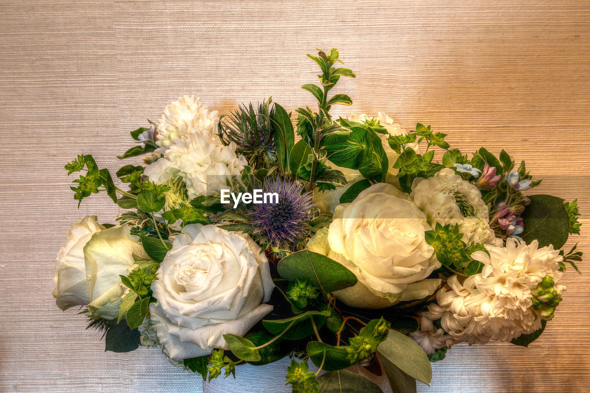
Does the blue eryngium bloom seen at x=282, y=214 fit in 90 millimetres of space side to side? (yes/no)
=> Yes
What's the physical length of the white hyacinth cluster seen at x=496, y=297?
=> ~111 millimetres
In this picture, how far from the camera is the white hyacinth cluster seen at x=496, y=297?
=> ~297 millimetres
